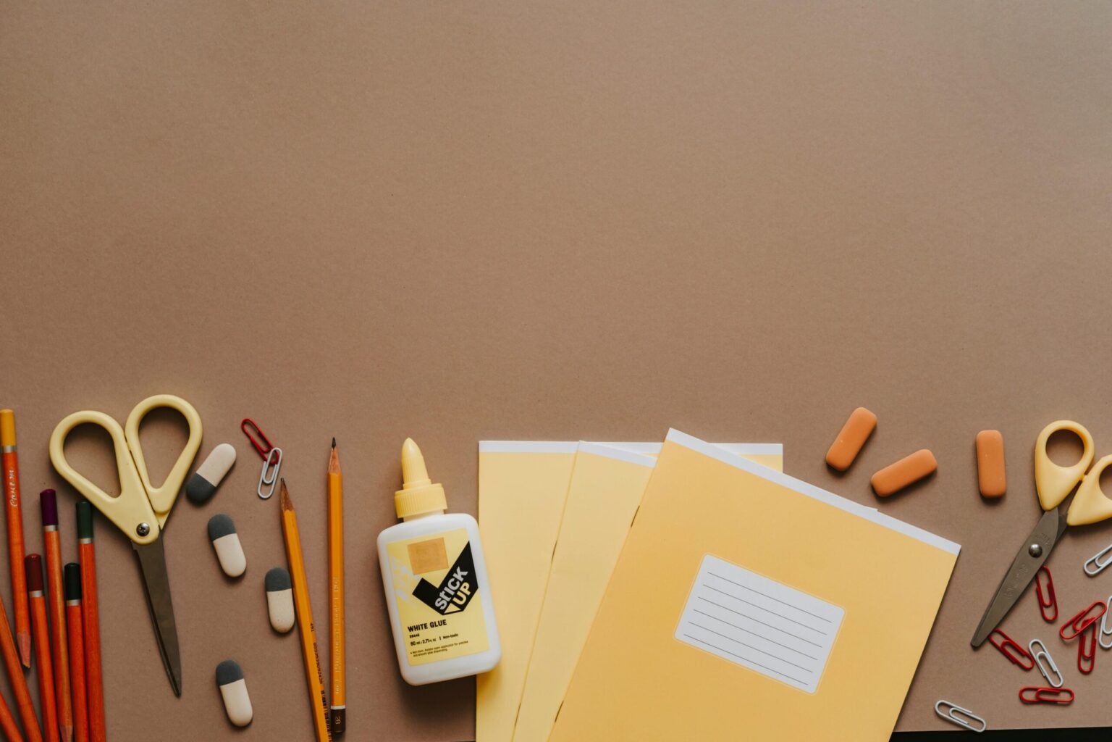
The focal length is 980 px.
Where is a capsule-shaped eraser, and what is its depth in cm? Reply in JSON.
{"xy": [903, 473], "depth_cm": 56.7}
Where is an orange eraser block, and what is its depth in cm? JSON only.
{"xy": [991, 463], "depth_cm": 57.0}
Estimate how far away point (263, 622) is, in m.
0.544
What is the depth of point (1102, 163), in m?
0.590
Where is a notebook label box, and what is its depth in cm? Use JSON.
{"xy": [759, 623], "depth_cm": 55.1}
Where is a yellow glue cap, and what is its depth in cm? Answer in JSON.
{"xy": [417, 485], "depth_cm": 53.3}
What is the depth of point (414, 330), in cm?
55.4
